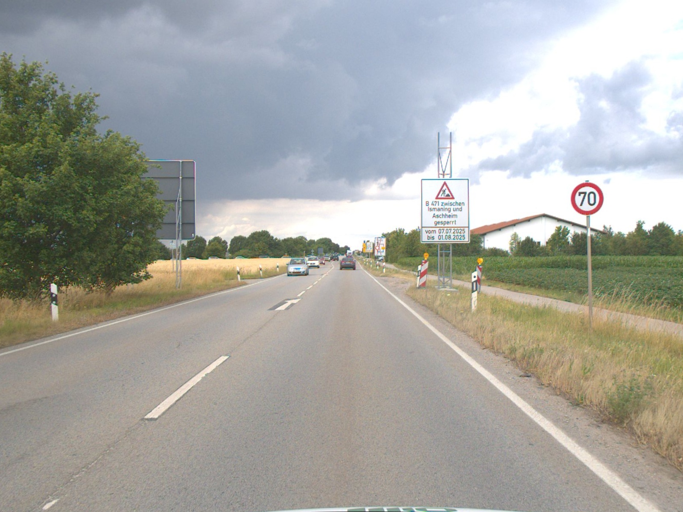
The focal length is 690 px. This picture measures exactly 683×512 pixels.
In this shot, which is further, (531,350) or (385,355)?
(385,355)

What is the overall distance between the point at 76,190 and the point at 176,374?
12473 millimetres

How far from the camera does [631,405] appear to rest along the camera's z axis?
6076mm

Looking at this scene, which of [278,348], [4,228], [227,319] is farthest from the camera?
[4,228]

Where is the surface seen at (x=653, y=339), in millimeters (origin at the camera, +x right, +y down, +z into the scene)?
(4994, 1275, 10884)

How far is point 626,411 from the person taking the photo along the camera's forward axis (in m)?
6.05

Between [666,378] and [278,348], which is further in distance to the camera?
[278,348]

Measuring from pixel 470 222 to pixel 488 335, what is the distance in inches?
641

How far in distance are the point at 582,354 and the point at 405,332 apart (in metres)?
5.19

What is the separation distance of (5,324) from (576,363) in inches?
522

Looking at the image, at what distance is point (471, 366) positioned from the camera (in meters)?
9.36

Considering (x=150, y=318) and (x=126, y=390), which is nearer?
(x=126, y=390)

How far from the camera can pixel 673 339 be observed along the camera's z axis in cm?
1034

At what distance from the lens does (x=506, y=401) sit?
7.09 meters

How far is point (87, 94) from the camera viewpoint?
21572 mm

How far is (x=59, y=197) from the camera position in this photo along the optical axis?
19361 millimetres

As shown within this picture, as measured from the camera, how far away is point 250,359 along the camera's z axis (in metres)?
10.1

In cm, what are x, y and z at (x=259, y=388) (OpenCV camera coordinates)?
(-93, 144, 796)

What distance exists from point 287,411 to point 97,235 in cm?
1639

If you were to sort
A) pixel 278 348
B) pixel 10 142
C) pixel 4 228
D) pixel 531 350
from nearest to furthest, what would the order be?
1. pixel 531 350
2. pixel 278 348
3. pixel 4 228
4. pixel 10 142

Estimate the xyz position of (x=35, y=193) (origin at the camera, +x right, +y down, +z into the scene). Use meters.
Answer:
(-8.08, -1.57, 18.52)

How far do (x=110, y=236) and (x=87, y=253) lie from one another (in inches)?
91.4

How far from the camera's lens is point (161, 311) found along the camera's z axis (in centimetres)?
2013
